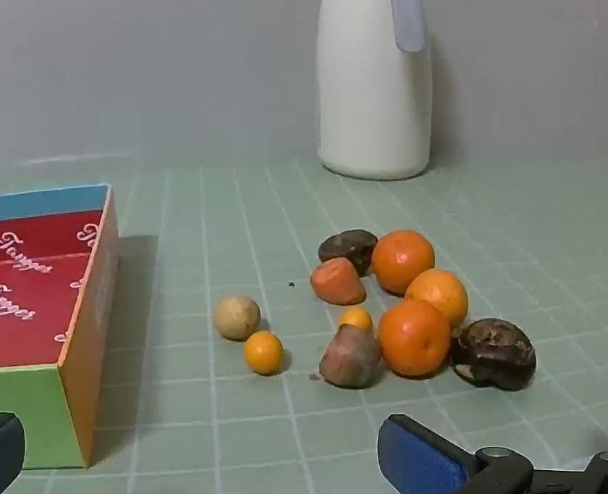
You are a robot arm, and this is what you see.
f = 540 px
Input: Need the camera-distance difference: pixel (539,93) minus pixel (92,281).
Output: 17.8 inches farther.
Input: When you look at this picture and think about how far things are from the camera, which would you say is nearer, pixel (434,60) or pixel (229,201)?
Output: Pretty sure it's pixel (229,201).
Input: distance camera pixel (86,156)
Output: Depth: 25.7 inches.
